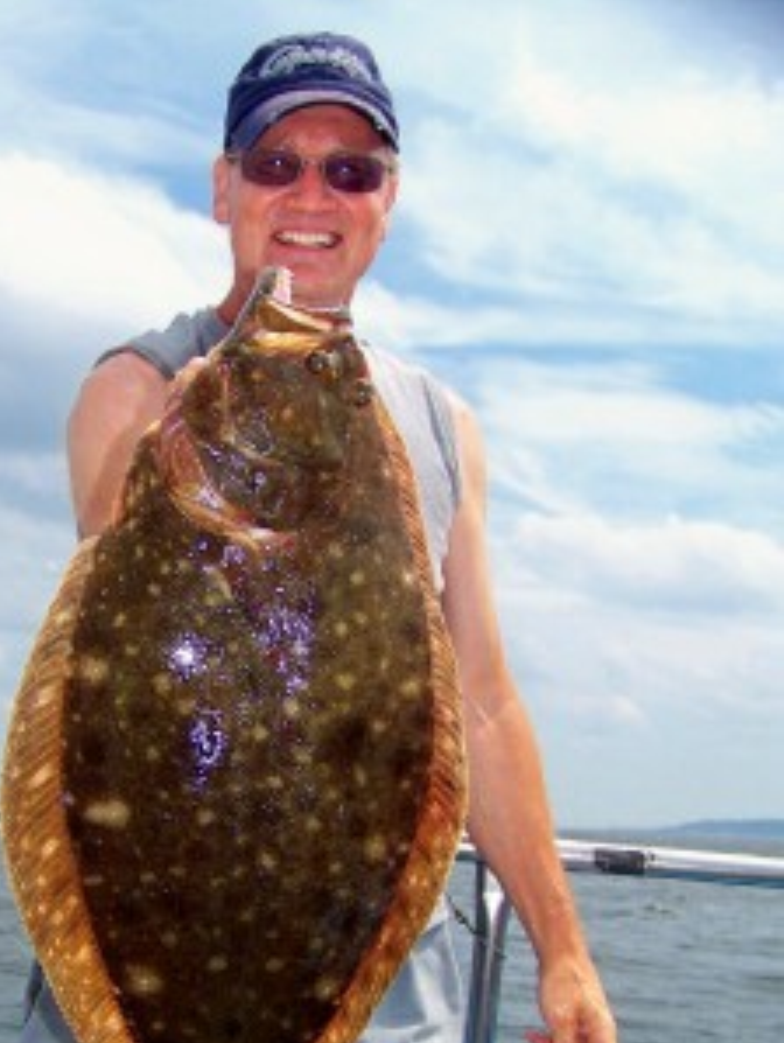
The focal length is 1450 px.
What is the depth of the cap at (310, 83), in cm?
142.5
